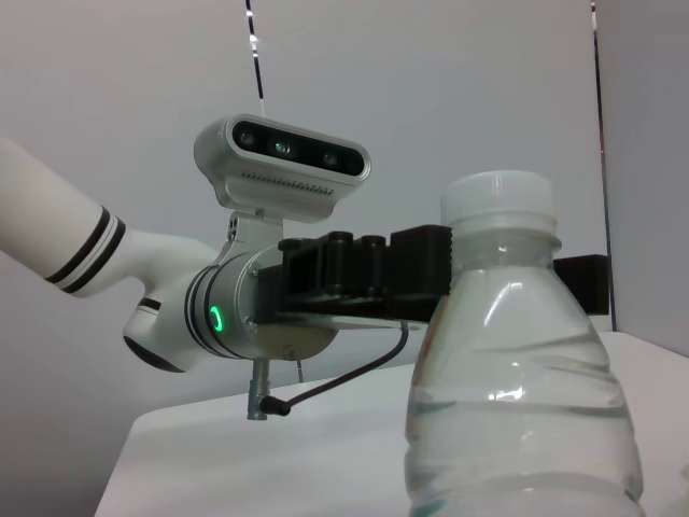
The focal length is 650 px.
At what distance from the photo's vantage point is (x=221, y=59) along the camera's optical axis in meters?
0.73

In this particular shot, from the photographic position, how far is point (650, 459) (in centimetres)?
50.8

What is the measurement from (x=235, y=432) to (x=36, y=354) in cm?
25.8

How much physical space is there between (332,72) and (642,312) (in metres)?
0.46

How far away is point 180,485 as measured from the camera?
56.2 centimetres

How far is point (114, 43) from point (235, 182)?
0.47 metres

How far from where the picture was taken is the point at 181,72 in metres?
0.72

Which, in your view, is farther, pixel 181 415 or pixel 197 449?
pixel 181 415

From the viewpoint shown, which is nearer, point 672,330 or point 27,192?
point 27,192

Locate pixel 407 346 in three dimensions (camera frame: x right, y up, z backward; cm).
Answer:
(7.0, -10.9, -82.3)

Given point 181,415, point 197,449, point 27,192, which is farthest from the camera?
point 181,415

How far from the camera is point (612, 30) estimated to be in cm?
75.4

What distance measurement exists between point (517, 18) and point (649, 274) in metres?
0.33

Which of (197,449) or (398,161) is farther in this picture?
(398,161)

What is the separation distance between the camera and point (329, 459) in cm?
57.3

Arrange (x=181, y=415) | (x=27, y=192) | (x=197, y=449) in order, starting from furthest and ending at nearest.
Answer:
(x=181, y=415) > (x=197, y=449) > (x=27, y=192)

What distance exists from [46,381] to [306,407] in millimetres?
299

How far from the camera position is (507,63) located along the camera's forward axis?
2.545 feet

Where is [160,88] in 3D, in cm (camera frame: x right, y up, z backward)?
(-21.0, 18.9, -72.3)

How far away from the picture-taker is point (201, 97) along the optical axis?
73.1cm

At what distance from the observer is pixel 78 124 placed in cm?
71.6

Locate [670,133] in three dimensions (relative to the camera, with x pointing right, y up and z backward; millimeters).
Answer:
(331, 132, -686)

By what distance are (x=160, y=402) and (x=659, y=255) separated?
59.3cm
